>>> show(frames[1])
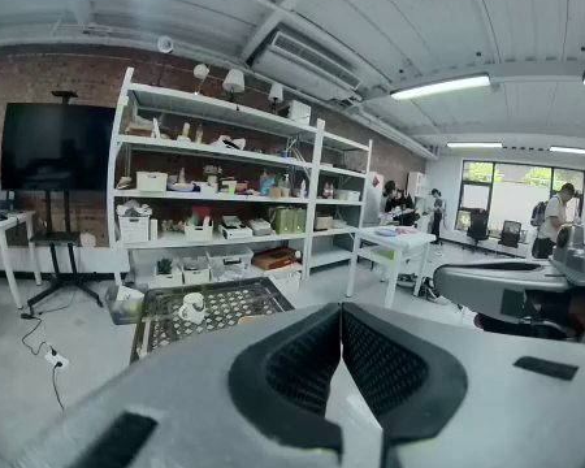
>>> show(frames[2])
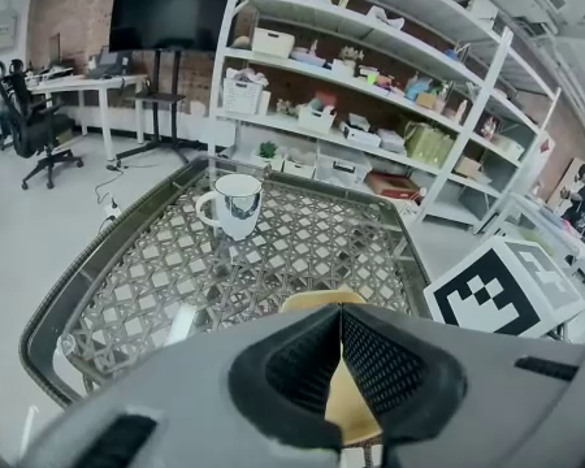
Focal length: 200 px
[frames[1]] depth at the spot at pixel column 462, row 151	3.98 m
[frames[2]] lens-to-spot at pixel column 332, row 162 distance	1.32 m
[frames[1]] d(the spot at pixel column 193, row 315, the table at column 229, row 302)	0.21 m
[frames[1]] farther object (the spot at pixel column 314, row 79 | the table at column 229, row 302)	The spot at pixel column 314, row 79
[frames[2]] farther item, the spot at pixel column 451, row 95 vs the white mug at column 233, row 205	The spot at pixel column 451, row 95
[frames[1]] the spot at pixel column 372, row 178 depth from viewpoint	2.84 m
